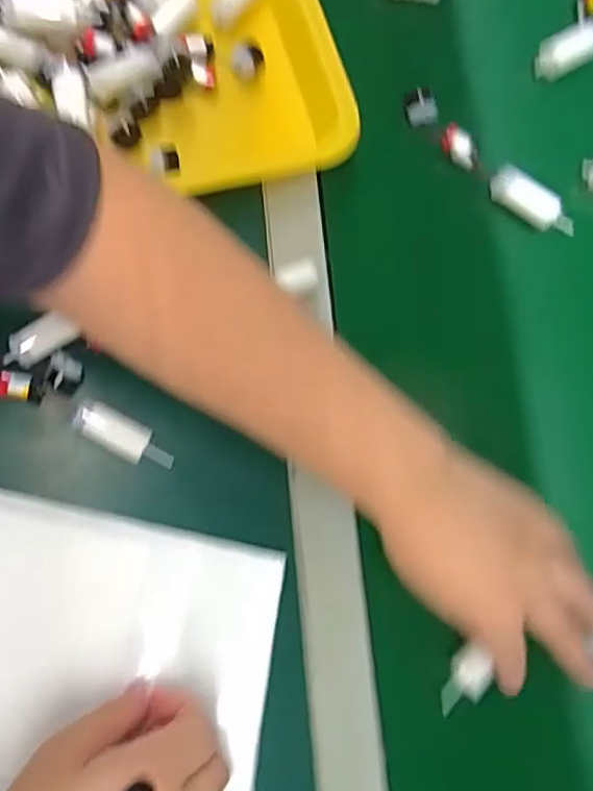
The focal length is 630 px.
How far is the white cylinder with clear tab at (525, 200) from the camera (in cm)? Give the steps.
Edge pixels: (490, 177), (573, 232)
Real size ≈ 7.4 cm
Size in the image = √((573 − 490)² + (232 − 177)²) = 100 px
Depth = focal length × real size / size in the image = 630 × 7.4 / 100 = 46.6 cm
